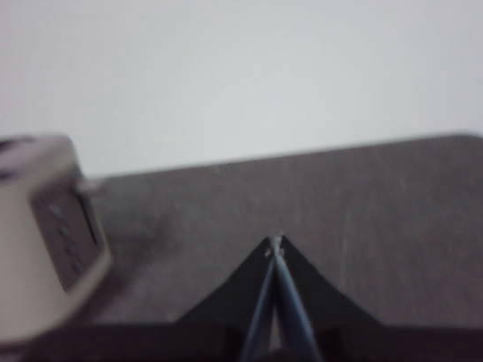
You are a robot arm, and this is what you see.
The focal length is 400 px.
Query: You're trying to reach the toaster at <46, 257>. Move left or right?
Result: Left
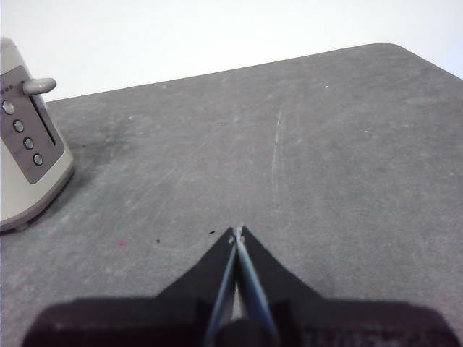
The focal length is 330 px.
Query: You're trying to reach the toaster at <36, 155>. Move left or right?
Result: Left
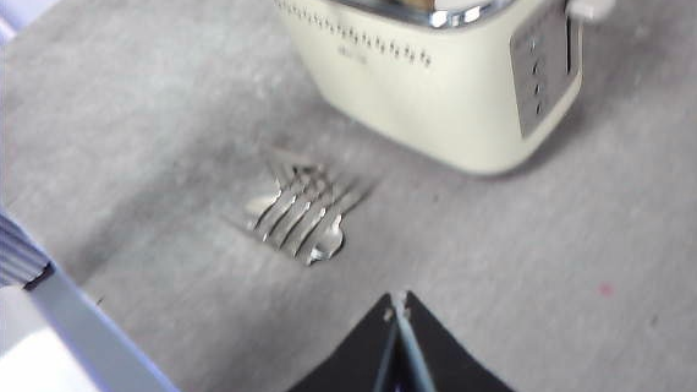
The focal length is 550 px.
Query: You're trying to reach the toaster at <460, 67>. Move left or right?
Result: Right
